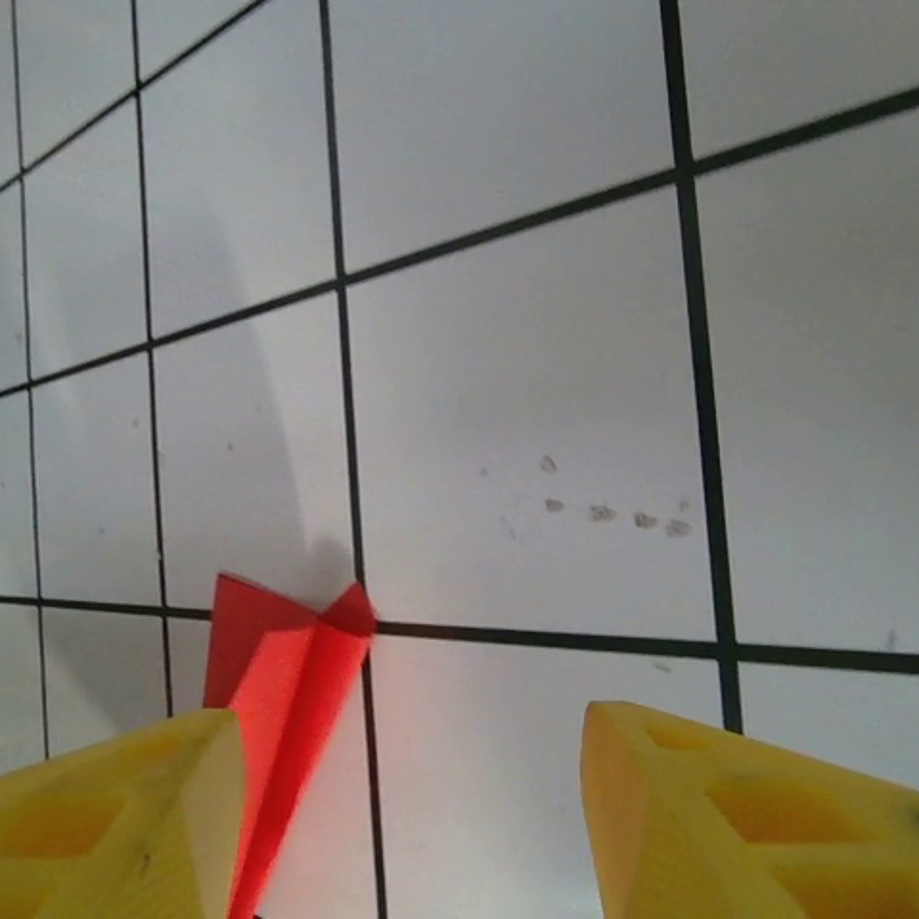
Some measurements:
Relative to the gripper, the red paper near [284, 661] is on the left.
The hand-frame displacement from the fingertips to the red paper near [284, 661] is 3.5 cm left, 8.1 cm down and 10.9 cm forward.
